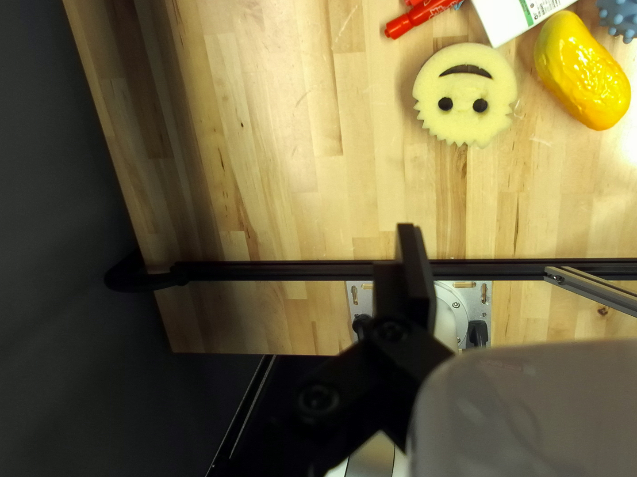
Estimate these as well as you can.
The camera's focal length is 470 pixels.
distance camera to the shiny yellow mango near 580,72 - 436 millimeters
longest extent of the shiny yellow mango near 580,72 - 113 millimeters
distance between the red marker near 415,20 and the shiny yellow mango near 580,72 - 163 millimeters
